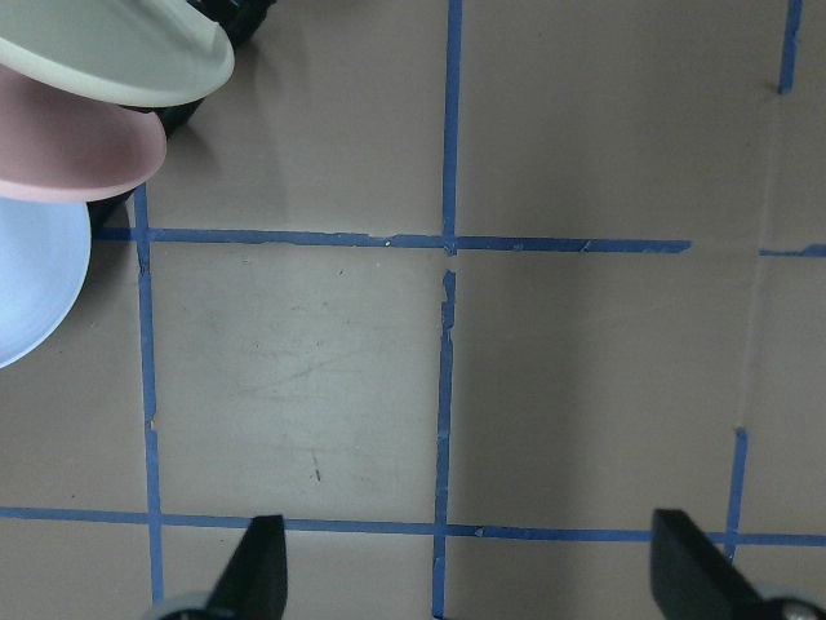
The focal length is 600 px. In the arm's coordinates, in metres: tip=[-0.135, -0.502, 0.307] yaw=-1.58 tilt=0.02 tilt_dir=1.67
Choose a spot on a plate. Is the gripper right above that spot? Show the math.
Plate: pixel (44, 235)
Spot straight below the gripper: (441, 338)
Error right in the picture ~ -0.299 m
Error up in the picture ~ 0.087 m
Picture right, in the arm's axes = (cos(yaw), sin(yaw)) = (cos(-1.58), sin(-1.58)) = (-0.009, -1.000)
Picture up, in the arm's axes = (-sin(yaw), cos(yaw)) = (1.000, -0.009)
Move = error right * picture right + error up * picture up = -0.299 * (-0.009, -1.000) + 0.087 * (1.000, -0.009) = (0.090, 0.298) m
Goal = tip + move = (-0.135, -0.502) + (0.090, 0.298) = (-0.045, -0.204) m
Length of the move = sqrt(0.090**2 + 0.298**2) = 0.311 m
Lined up (within 0.02 m)? 0.311 >= 0.02, so no
